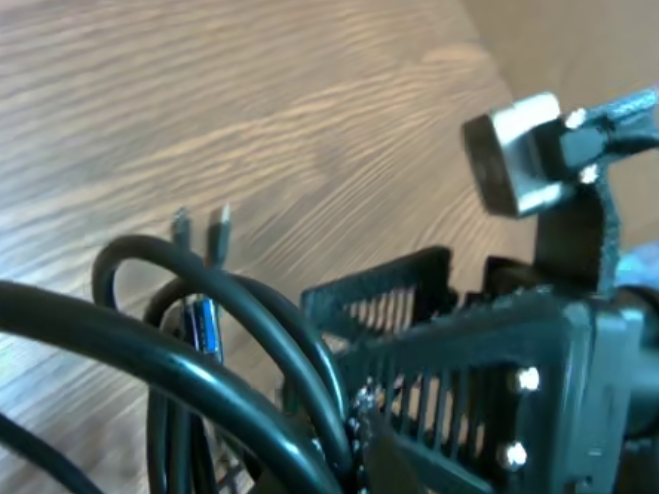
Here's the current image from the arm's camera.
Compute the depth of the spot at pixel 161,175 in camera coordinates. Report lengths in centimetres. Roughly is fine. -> The camera is 31cm from the spot at pixel 161,175.
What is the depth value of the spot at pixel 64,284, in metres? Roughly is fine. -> 0.25m from the camera.
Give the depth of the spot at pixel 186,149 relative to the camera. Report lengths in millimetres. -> Around 327mm.
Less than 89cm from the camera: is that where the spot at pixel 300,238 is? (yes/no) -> Yes
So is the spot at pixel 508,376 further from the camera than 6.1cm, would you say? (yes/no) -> Yes
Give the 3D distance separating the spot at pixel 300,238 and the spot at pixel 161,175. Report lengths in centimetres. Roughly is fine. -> They're about 11cm apart.
